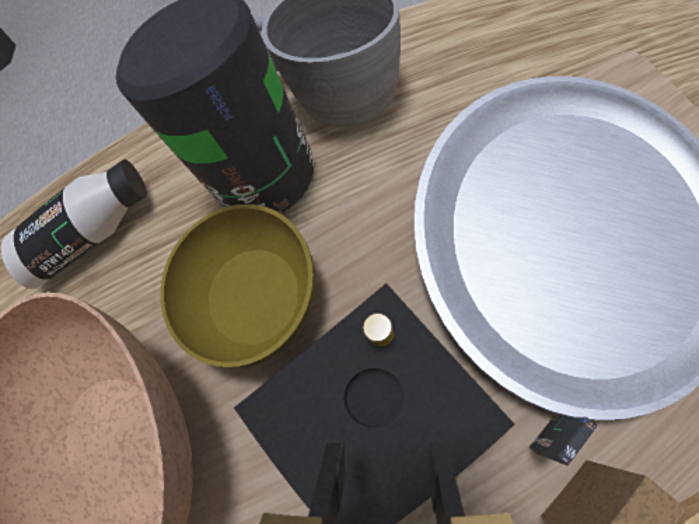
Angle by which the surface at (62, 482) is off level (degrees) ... 39°
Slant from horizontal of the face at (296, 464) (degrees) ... 0°
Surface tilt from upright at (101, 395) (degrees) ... 90°
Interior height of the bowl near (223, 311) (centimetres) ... 3 cm
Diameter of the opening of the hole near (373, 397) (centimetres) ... 3 cm
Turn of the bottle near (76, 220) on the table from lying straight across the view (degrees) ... 28°
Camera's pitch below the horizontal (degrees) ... 68°
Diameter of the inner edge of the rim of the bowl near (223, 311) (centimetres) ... 8 cm
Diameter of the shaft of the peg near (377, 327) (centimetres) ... 1 cm
